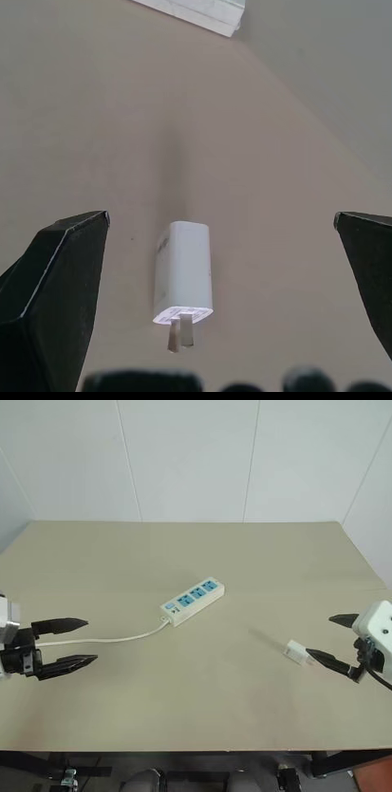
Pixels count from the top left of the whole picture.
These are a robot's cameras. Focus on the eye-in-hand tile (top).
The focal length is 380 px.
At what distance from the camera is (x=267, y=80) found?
35.1cm

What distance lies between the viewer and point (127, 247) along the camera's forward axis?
223mm

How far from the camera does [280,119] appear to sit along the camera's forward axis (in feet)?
1.09

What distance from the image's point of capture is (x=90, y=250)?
88mm

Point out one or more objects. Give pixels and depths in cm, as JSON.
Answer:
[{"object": "prongs", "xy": [186, 333], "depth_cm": 20.1}]

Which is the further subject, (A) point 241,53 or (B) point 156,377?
(A) point 241,53

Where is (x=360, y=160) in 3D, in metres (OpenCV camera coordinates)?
(0.151, -0.032, 0.343)

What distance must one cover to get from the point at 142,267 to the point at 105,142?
8.8cm

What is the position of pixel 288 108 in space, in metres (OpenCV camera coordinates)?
(0.085, -0.081, 0.343)

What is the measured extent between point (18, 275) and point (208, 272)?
0.14 m

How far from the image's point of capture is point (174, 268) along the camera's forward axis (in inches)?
7.78

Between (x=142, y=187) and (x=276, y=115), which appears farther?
(x=276, y=115)

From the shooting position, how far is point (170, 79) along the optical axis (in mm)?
305

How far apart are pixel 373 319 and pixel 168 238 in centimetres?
13.7

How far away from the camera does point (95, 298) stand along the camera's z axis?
0.09 meters

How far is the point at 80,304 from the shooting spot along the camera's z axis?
0.08 meters

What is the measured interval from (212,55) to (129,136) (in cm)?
13.3

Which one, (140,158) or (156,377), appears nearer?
(156,377)
